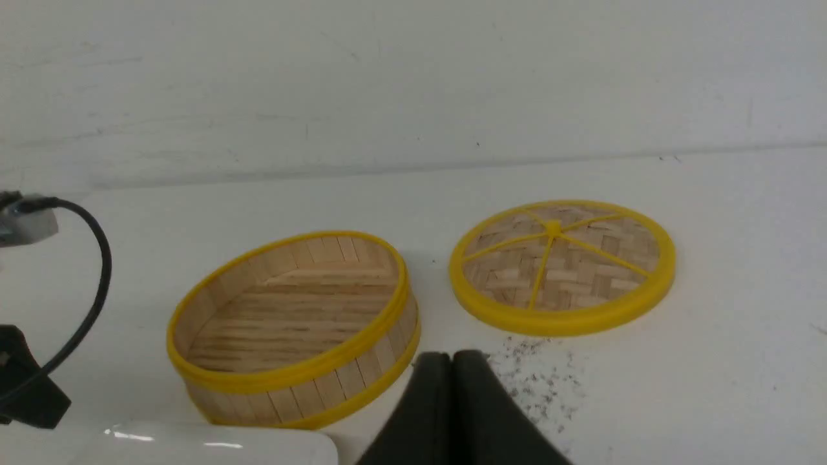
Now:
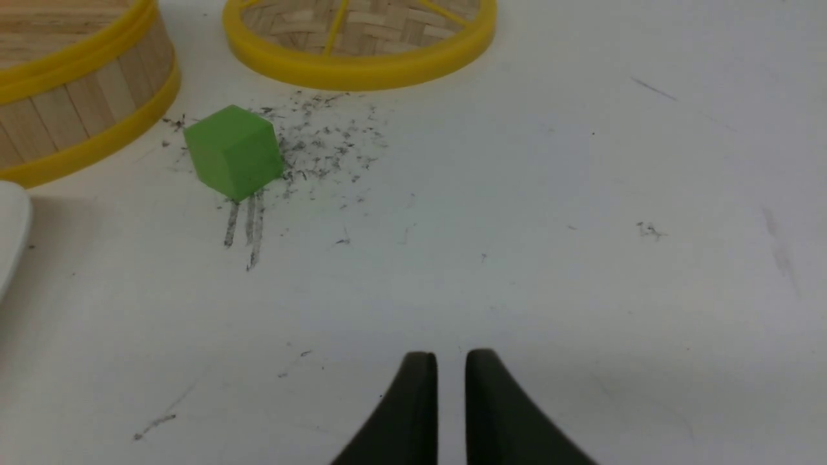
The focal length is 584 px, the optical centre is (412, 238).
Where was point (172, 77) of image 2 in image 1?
[416, 329]
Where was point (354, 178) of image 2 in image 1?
[559, 428]
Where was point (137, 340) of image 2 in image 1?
out of view
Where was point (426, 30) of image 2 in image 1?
[613, 283]
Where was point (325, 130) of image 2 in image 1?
[533, 377]
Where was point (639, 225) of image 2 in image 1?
out of view
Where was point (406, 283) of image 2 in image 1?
out of view
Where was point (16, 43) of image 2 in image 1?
[312, 304]
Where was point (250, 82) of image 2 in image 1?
[471, 328]
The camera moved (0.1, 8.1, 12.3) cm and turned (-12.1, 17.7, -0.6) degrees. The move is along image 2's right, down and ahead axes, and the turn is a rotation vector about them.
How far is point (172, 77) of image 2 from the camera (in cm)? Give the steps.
In image 1: (416, 329)
Lens distortion: small
Corrected for the turn = (416, 329) rotated by (12.1, -17.7, 0.6) degrees = (230, 204)
Shift in y = 204 - 77 = 127 px
Pixels from centre = 204 - 238 = -34 px
Depth = (focal length * move down - pixels from centre * move ahead) / shift = (584 * 8.1 - (-34) * 12.3) / 127 = (4730.4 - (-418.2)) / 127 = 5148.6 / 127 = 40.5 cm
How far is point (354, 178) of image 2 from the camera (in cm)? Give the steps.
In image 1: (559, 428)
Lens distortion: small
Corrected for the turn = (559, 428) rotated by (12.1, -17.7, 0.6) degrees = (371, 295)
Shift in y = 295 - 178 = 117 px
Pixels from centre = 295 - 238 = 57 px
Depth = (focal length * move down - pixels from centre * move ahead) / shift = (584 * 8.1 - 57 * 12.3) / 117 = (4730.4 - 701.1) / 117 = 4029.3 / 117 = 34.4 cm
